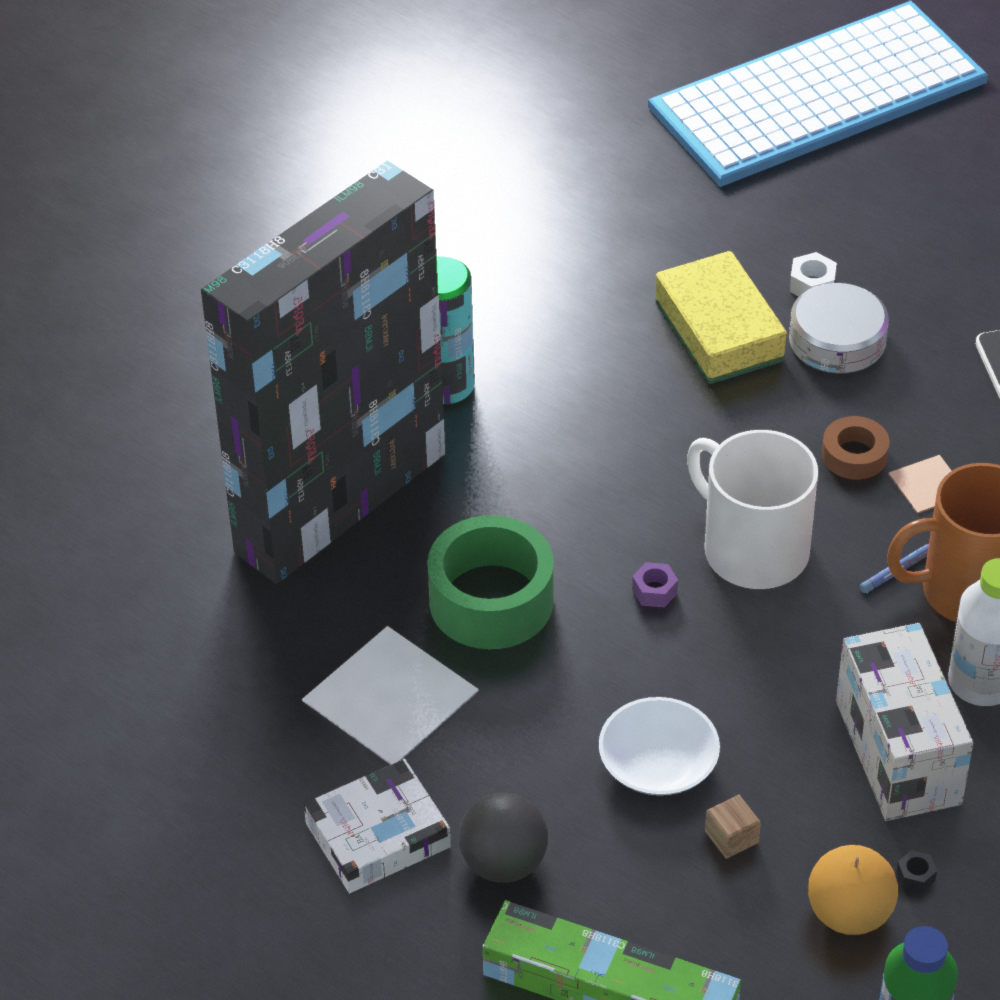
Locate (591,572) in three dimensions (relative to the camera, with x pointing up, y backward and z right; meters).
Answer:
(-0.059, -2.350, 0.075)

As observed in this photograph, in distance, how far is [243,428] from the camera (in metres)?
2.226

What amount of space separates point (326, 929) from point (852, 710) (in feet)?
1.440

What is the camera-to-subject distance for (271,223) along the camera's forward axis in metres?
2.636

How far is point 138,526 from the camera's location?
2.390 metres

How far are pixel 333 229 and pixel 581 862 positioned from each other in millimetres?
516

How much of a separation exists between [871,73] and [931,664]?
77.5cm

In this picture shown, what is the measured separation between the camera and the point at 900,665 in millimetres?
2178

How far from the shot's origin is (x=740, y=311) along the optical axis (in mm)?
2499

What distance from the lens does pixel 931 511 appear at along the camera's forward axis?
2389mm

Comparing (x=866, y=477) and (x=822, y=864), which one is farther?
(x=866, y=477)

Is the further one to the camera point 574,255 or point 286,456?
point 574,255

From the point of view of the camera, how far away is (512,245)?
8.569ft

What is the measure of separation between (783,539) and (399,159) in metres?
0.621

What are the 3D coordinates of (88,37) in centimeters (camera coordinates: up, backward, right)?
(45.5, -282.0, -40.5)

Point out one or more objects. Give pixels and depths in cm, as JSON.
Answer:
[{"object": "keyboard", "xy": [816, 92], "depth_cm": 272.7}, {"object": "mug", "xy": [756, 531], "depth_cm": 228.3}]

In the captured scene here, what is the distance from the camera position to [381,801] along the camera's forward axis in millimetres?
2165
